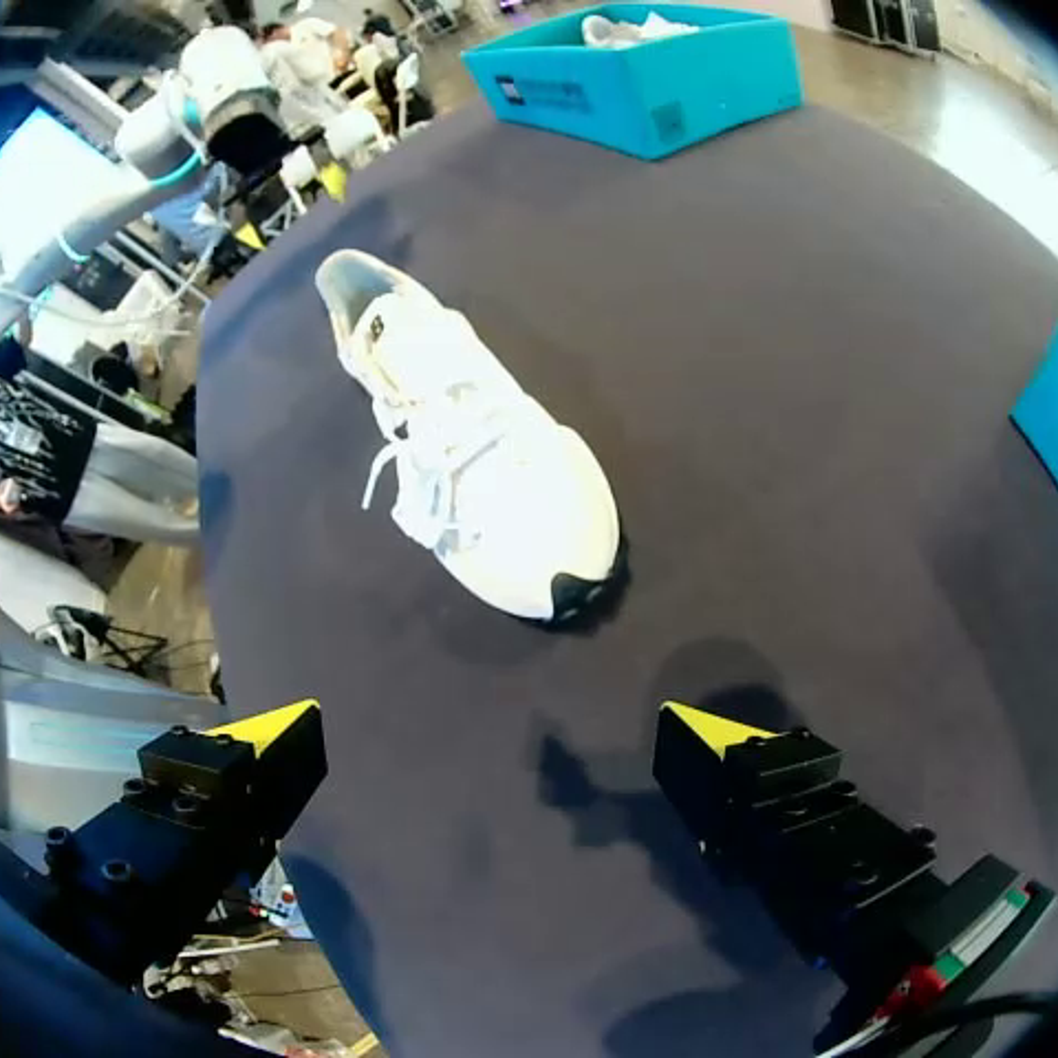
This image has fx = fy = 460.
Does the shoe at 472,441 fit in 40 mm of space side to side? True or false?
false
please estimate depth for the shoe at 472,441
around 223 mm
